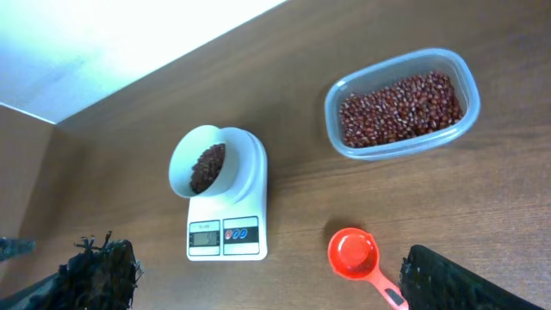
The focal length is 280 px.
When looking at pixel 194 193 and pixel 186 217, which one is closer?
pixel 194 193

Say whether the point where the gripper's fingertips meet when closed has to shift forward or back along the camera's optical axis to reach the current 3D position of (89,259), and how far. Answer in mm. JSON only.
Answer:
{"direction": "back", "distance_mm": 21}

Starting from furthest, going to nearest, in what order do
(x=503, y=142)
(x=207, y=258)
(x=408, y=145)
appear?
(x=207, y=258) → (x=503, y=142) → (x=408, y=145)

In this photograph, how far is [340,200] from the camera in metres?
0.389

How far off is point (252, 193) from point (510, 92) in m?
0.360

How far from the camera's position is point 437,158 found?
1.134 feet

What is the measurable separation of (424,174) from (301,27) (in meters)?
0.365

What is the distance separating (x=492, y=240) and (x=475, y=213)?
0.031 metres

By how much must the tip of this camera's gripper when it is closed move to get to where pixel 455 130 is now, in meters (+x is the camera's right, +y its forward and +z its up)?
(0.184, 0.185, 0.059)

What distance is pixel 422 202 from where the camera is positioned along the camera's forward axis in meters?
0.338

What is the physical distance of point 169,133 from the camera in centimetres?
64.6

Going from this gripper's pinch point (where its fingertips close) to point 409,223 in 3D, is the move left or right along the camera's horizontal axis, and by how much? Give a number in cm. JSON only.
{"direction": "right", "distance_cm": 16.5}

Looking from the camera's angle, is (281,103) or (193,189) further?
(281,103)

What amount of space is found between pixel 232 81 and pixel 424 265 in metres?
0.563

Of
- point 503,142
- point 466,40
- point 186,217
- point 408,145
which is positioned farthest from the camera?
point 186,217

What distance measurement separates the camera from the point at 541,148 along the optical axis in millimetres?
299

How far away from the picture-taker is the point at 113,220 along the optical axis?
2.087 feet

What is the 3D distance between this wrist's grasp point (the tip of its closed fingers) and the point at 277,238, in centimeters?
33.4

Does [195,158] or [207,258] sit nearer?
[207,258]

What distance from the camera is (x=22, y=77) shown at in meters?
0.799

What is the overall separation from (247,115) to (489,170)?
0.381m

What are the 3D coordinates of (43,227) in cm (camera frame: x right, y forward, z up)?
(-65.4, 78.8, -20.9)

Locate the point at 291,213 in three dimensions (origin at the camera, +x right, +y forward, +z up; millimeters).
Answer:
(27, 419, -89)

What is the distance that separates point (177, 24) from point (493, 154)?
658mm

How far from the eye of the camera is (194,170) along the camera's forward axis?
1.596 feet

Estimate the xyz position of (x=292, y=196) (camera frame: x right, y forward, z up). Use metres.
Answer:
(0.029, 0.428, -0.065)

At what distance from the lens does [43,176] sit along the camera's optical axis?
91.1 cm
